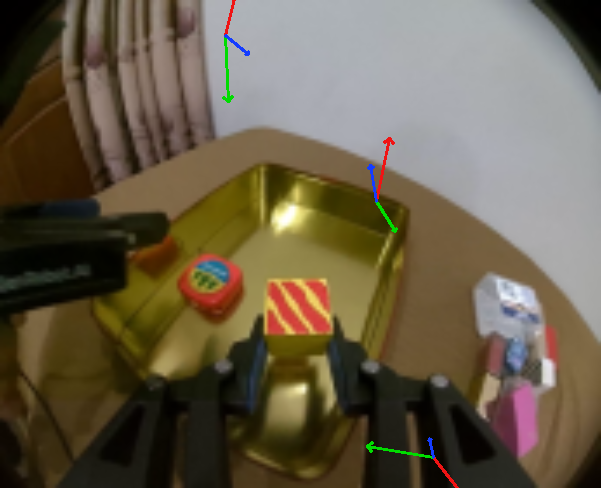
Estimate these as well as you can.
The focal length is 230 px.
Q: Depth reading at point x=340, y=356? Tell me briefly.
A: Estimated at 83 mm.
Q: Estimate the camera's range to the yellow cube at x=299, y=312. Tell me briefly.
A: Approximately 101 mm.
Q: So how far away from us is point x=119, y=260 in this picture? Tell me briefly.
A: Approximately 60 mm.
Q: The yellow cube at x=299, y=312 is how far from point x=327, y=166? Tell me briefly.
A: 312 mm
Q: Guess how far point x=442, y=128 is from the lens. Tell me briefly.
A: Close to 261 mm.
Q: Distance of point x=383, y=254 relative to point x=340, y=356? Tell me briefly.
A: Looks like 164 mm.
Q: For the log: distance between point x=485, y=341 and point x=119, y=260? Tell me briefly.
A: Around 272 mm, point to point.
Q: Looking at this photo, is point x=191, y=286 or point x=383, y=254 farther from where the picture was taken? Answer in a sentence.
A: It would be point x=383, y=254.
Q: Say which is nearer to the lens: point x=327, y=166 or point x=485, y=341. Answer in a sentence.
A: Point x=485, y=341 is the nearer one.
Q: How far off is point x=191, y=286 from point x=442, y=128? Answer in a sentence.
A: I get 383 mm.
